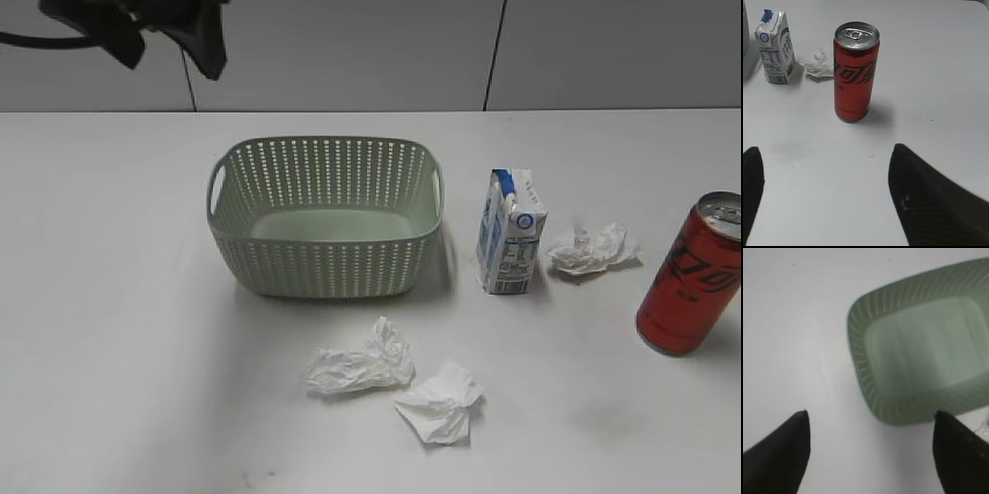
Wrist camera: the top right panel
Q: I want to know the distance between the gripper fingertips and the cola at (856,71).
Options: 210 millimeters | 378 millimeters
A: 210 millimeters
